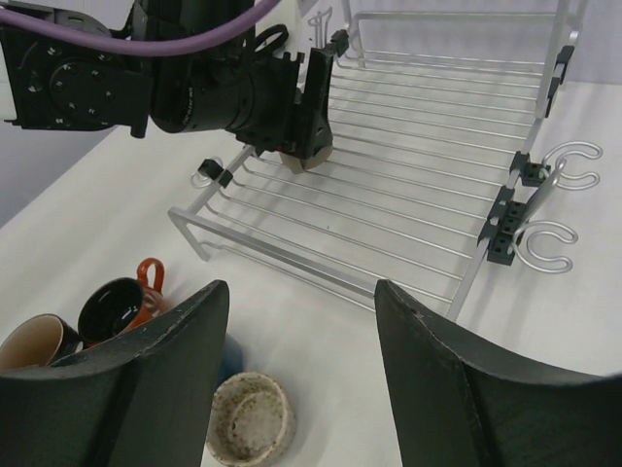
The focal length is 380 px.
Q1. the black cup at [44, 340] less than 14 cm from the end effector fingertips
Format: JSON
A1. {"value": false}

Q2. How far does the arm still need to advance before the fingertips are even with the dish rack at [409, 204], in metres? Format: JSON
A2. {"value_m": 0.232}

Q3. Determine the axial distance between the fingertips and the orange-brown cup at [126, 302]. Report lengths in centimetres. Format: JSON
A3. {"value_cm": 13.1}

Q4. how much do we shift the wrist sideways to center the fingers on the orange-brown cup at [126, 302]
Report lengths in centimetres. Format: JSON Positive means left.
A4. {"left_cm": 19.7}

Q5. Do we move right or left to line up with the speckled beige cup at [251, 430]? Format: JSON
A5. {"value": "left"}

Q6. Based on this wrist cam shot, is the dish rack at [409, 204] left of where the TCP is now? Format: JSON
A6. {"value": false}

